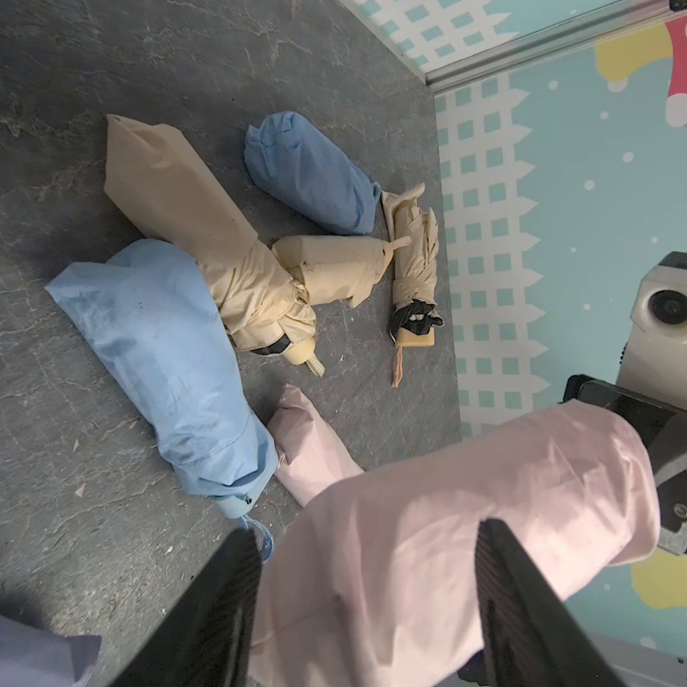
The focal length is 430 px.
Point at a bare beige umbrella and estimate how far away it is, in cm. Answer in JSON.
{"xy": [162, 185], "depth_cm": 24.2}
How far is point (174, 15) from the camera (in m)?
0.31
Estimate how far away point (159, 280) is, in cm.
23.6
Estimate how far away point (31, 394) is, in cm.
22.2
